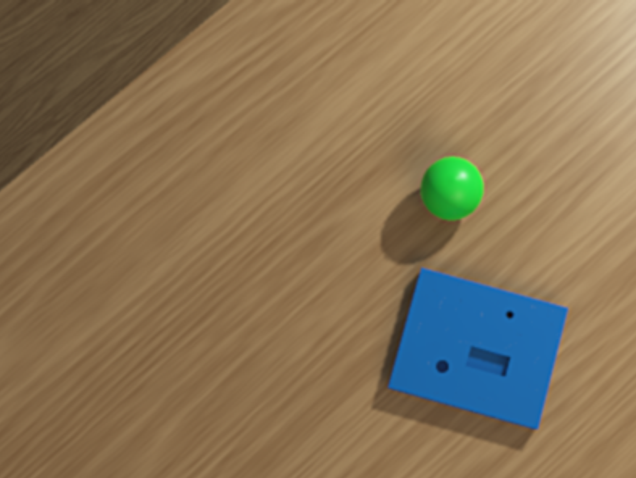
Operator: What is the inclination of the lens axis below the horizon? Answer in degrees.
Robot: 77 degrees
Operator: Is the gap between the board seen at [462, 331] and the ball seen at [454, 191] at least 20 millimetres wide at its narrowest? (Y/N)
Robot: Y
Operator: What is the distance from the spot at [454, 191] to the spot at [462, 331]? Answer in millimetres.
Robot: 94 millimetres
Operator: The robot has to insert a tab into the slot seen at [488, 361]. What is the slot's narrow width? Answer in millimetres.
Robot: 14 millimetres
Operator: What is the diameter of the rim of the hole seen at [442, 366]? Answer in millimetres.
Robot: 9 millimetres
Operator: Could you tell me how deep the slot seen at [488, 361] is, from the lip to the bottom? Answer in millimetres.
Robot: 6 millimetres
